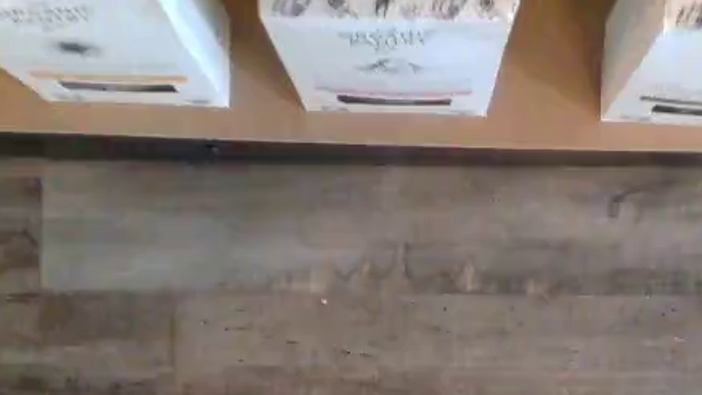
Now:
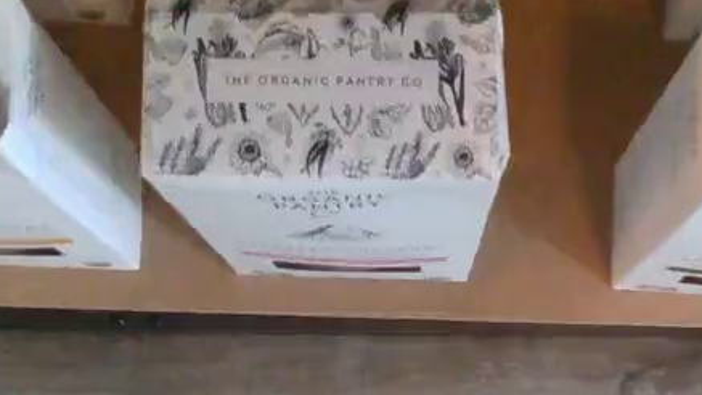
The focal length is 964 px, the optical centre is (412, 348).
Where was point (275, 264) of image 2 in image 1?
[339, 98]
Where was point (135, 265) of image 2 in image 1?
[226, 103]
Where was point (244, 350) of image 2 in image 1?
[306, 178]
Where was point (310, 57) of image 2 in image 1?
out of view
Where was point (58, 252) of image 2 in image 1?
[174, 90]
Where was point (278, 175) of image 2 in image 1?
[356, 17]
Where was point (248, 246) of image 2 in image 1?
[322, 81]
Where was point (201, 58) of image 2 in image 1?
out of view
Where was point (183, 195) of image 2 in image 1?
[284, 35]
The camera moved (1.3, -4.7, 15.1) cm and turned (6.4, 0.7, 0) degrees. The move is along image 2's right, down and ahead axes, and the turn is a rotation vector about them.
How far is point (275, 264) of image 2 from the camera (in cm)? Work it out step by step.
Same point in image 1: (339, 98)
Lens distortion: small
Without the rotation = (339, 98) rotated by (-6.4, -0.7, 0) degrees = (329, 210)
Disparity in x = 329 - 275 = 54 px
Pixels from centre = 329 - 412 = -83 px
Depth = (focal length × move right - pixels from centre × move ahead) / disparity = (964 × 1.3 - (-83) × 15.1) / 54 = (1253.2 - (-1253.3)) / 54 = 2506.5 / 54 = 46.4 cm
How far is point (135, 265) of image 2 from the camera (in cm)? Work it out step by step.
Same point in image 1: (226, 103)
Lens distortion: small
Without the rotation = (226, 103) rotated by (-6.4, -0.7, 0) degrees = (218, 214)
Disparity in x = 218 - 135 = 83 px
Pixels from centre = 218 - 412 = -194 px
Depth = (focal length × move right - pixels from centre × move ahead) / disparity = (964 × 1.3 - (-194) × 15.1) / 83 = (1253.2 - (-2929.4)) / 83 = 4182.6 / 83 = 50.4 cm
